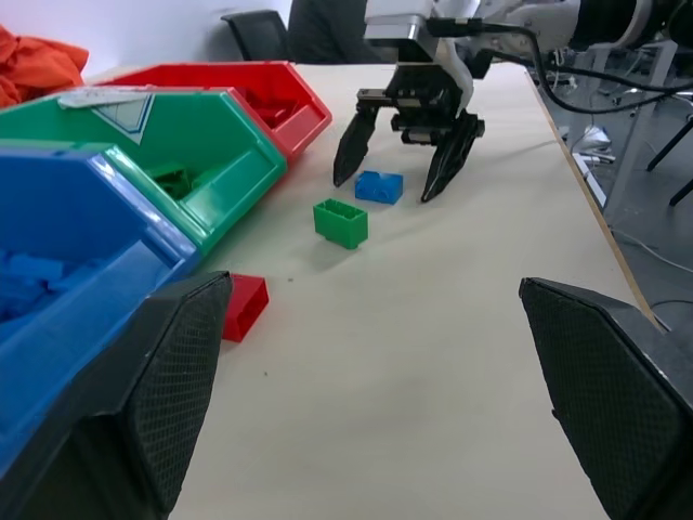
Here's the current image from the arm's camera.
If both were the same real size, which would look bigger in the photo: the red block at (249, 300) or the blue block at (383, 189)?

the red block

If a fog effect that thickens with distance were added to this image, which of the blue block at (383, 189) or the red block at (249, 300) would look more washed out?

the blue block

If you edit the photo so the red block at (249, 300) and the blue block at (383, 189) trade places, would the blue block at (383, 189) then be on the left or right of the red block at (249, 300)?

left

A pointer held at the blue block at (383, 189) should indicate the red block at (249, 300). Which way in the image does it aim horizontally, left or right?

left

